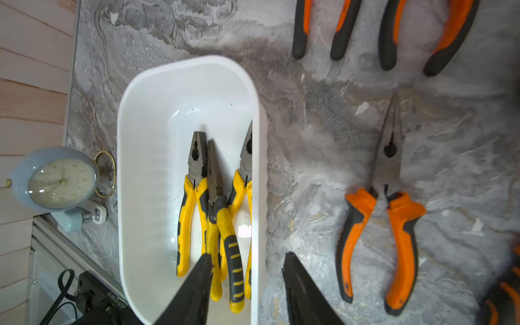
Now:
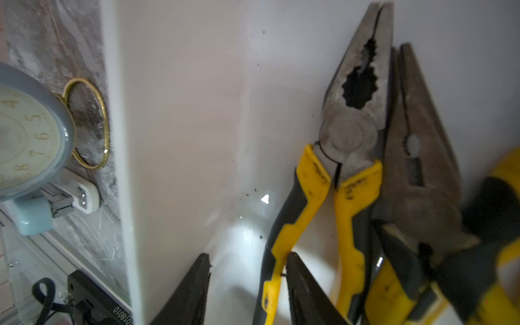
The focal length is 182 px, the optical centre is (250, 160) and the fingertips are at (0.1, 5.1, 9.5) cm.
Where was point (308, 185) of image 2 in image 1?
[188, 191]
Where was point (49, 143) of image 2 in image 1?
[87, 183]
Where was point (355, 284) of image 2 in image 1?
[204, 226]
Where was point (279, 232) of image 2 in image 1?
[181, 210]
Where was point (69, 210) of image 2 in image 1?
[90, 221]
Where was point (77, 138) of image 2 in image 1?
[99, 181]
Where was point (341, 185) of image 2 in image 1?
[195, 187]
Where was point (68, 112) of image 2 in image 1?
[97, 167]
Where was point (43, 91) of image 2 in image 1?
[86, 158]
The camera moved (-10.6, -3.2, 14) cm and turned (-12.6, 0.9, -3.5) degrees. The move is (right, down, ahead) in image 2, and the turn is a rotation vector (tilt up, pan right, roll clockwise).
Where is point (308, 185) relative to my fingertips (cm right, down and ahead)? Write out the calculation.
In image 1: (188, 191)
Lens distortion: small
Corrected for the turn = (188, 191) rotated by (12.6, -0.9, 3.5) degrees = (185, 147)
Parallax in x = 185 - 308 = -123 px
Pixels from centre = 185 - 250 = -65 px
Depth = (focal length * move right - pixels from centre * move ahead) / parallax = (182 * (-10.6) - (-65) * 14) / (-123) = (-1929.2 - (-910)) / (-123) = -1019.2 / (-123) = 8.3 cm
Right of the camera = (x - centre x) * depth / focal length = (308 - 250) * 8.3 / 182 = 2.6 cm
Down from the camera = (y - centre y) * depth / focal length = (185 - 160) * 8.3 / 182 = 1.1 cm
From the fingertips = (right, down, depth) - fingertips = (2.6, 1.1, 8.3) - (0.1, 5.1, 9.5) = (2.5, -4.0, -1.2) cm
Between the fingers? no
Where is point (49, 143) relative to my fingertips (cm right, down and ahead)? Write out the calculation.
In image 1: (87, 183)
Lens distortion: small
Corrected for the turn = (87, 183) rotated by (12.6, -0.9, 3.5) degrees = (81, 133)
Parallax in x = 81 - 49 = 32 px
Pixels from centre = 81 - 250 = -169 px
Depth = (focal length * move right - pixels from centre * move ahead) / parallax = (182 * (-10.6) - (-169) * 14) / 32 = (-1929.2 - (-2366)) / 32 = 436.8 / 32 = 13.7 cm
Right of the camera = (x - centre x) * depth / focal length = (49 - 250) * 13.7 / 182 = -15.1 cm
Down from the camera = (y - centre y) * depth / focal length = (143 - 160) * 13.7 / 182 = -1.3 cm
From the fingertips = (right, down, depth) - fingertips = (-15.1, -1.3, 13.7) - (0.1, 5.1, 9.5) = (-15.2, -6.4, 4.2) cm
Between the fingers? no
